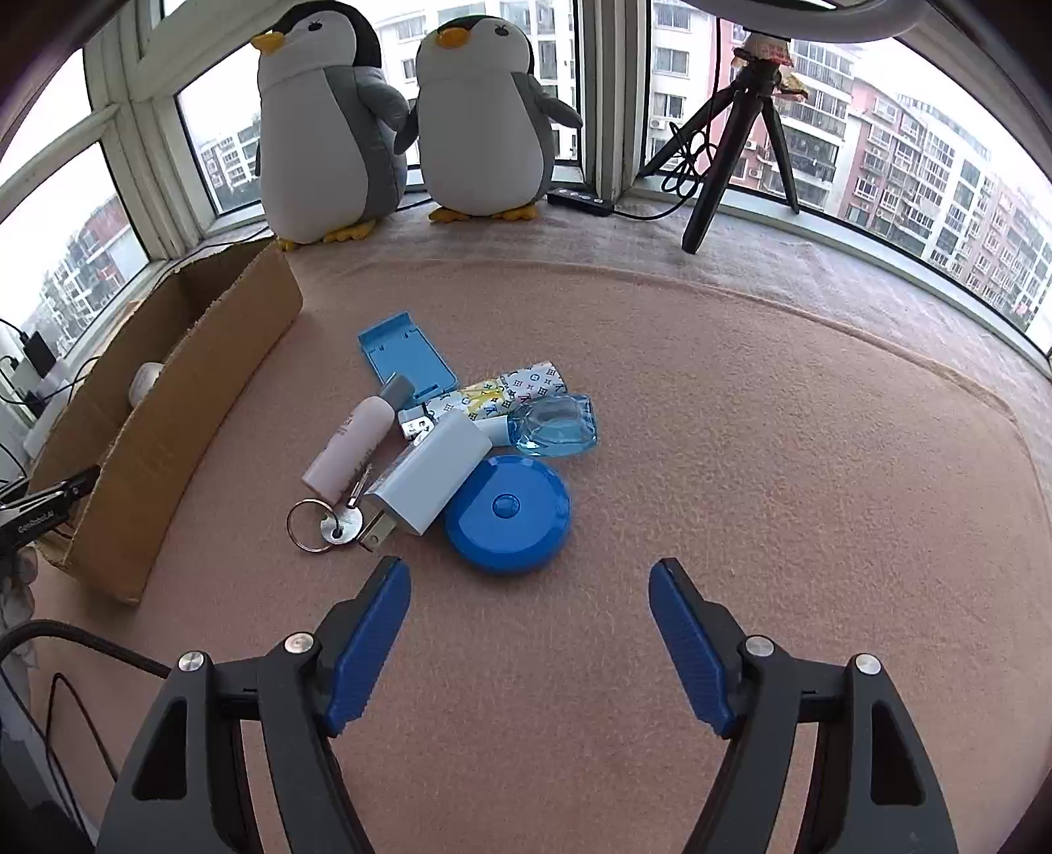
the round blue tape measure z distance from camera ... 15 cm
range the round blue tape measure at <509, 514> to the pink bottle at <363, 431> ... 8 cm
the white charger distance from viewpoint ... 14 cm
